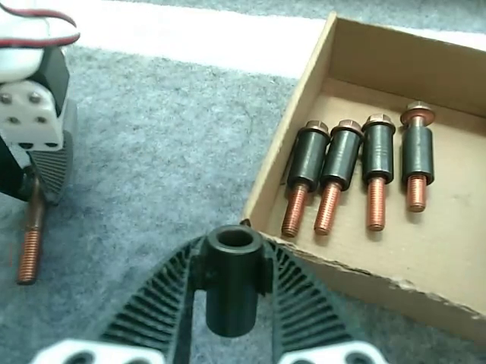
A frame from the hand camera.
> How wide is the black sleeve, so I know how far to open the claw in m? Tell me briefly.
To grasp the black sleeve, the gripper must open about 0.022 m.
> Length of the black sleeve in m? Tell me briefly.
At its longest, the black sleeve measures roughly 0.039 m.
